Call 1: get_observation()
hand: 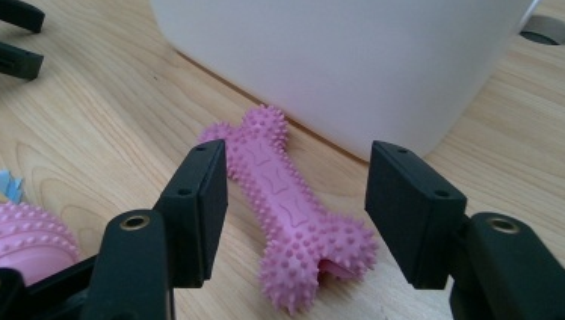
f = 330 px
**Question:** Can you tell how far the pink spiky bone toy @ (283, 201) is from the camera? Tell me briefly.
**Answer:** Depth: 161 millimeters.

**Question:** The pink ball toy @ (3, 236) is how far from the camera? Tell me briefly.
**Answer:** Its depth is about 125 millimeters.

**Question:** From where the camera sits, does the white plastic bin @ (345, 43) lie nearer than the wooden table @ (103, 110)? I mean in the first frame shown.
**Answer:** yes

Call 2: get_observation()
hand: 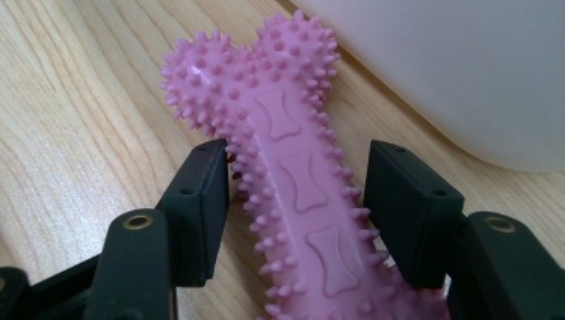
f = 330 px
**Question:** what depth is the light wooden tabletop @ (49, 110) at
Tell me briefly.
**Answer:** Maybe 117 millimeters.

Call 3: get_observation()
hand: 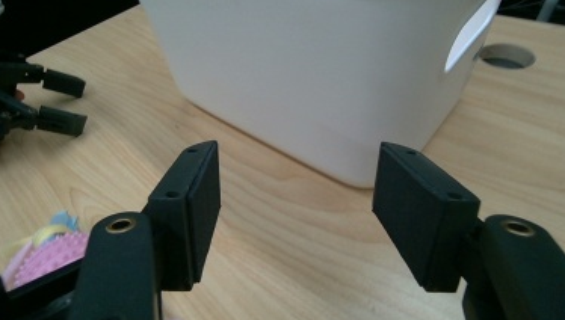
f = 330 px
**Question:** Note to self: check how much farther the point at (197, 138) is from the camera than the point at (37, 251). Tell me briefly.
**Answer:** Depth difference is 131 millimeters.

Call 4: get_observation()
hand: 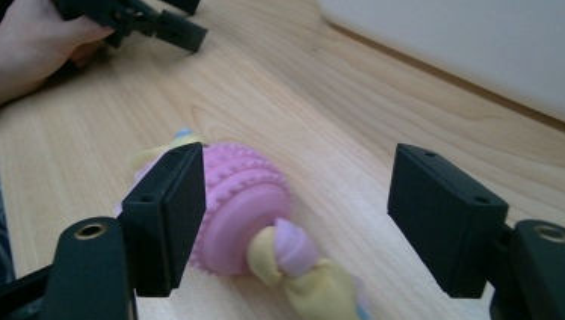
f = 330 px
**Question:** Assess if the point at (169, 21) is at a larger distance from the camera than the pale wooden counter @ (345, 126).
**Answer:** yes

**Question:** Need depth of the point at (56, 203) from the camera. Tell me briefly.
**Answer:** Around 204 millimeters.

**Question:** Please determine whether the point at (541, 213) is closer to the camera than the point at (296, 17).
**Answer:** yes

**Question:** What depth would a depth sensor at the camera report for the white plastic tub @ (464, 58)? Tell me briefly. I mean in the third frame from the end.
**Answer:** The white plastic tub @ (464, 58) sits about 83 millimeters away.

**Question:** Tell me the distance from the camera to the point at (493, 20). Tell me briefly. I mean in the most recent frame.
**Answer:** It's 172 millimeters away.

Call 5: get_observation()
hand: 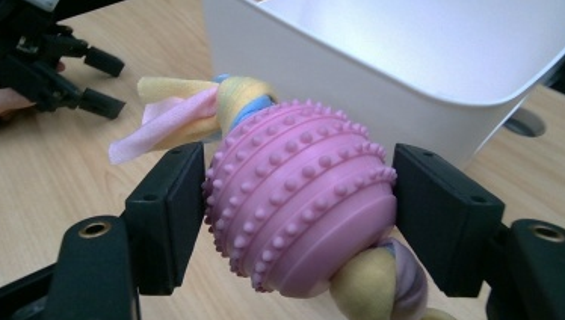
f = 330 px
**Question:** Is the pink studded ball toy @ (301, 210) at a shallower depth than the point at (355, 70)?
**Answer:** yes

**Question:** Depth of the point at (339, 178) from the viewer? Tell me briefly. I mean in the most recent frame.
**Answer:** That's 80 millimeters.

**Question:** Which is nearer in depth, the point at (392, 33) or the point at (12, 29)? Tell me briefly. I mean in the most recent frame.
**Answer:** The point at (12, 29) is closest.

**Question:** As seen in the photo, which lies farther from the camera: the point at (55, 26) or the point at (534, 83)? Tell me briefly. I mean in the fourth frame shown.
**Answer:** The more distant is the point at (55, 26).

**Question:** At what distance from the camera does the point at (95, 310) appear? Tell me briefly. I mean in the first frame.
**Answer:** It's roughly 47 millimeters from the lens.

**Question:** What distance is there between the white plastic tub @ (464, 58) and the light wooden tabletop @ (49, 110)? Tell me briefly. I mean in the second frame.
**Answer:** approx 136 millimeters

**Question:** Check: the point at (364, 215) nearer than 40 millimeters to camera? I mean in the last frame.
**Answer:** no

